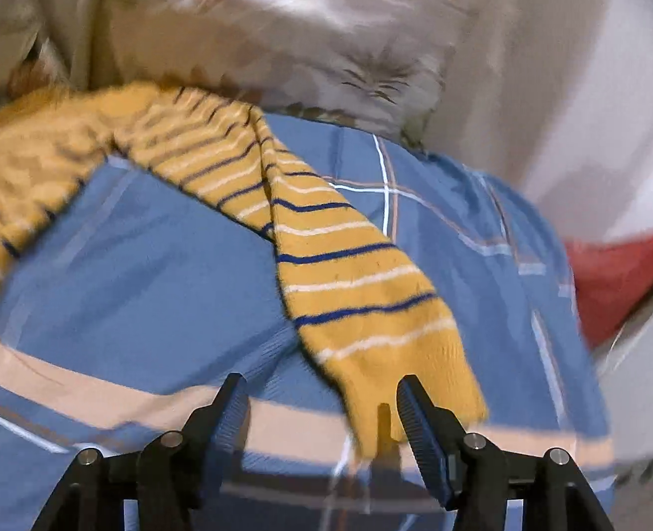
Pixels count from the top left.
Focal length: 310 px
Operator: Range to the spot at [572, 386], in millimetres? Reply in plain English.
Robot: Its depth is about 179mm.
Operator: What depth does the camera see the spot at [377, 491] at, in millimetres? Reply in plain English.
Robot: About 107mm from the camera.
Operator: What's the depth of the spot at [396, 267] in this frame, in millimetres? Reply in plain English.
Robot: Its depth is about 166mm.
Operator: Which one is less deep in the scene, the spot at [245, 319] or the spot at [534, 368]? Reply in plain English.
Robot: The spot at [245, 319], by the look of it.
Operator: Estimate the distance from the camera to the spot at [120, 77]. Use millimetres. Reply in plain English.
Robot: Roughly 318mm from the viewpoint.
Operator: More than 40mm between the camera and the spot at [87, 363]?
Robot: Yep.
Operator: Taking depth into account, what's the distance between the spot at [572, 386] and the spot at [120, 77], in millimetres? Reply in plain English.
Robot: approx 654mm
